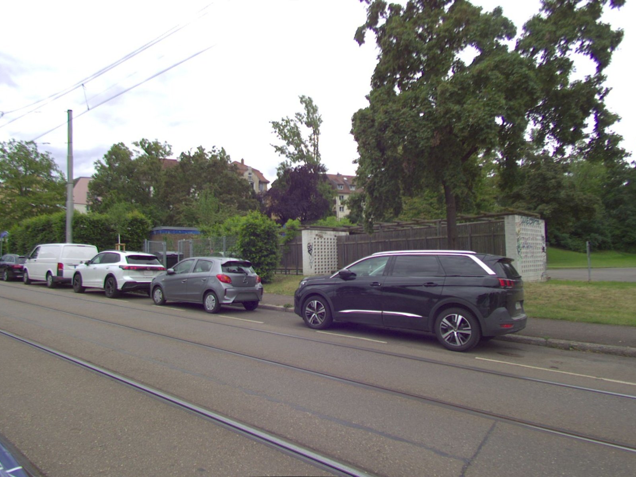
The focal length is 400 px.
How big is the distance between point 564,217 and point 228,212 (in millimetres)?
29185

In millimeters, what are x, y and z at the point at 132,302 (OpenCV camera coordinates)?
(-6171, 2065, 12895)

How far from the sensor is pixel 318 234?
20.5 meters

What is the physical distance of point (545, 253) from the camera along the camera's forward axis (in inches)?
699

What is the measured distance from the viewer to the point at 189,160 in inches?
1806

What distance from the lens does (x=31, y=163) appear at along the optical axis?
121 ft

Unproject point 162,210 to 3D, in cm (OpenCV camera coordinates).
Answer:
(-2183, -379, 5438)

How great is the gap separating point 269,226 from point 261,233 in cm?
56

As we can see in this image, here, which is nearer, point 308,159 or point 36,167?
point 36,167

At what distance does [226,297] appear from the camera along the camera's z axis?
396 inches

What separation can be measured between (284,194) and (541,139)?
50895 millimetres

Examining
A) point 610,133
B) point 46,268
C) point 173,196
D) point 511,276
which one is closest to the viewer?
point 511,276

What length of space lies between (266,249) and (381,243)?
19.5ft

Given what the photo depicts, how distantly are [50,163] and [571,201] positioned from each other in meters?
48.7

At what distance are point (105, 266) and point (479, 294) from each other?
12.4 meters

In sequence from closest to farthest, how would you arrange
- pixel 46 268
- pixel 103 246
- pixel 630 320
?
pixel 630 320
pixel 46 268
pixel 103 246

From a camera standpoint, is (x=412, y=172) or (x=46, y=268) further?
(x=46, y=268)

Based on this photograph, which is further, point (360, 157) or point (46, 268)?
point (46, 268)

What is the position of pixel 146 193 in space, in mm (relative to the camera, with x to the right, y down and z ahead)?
(-24379, -6180, 54835)

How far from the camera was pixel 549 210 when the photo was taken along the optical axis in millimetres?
32674

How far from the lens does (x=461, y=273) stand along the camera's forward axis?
672 cm

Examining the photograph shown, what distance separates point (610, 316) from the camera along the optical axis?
906 cm

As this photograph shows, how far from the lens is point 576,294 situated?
11.2 m
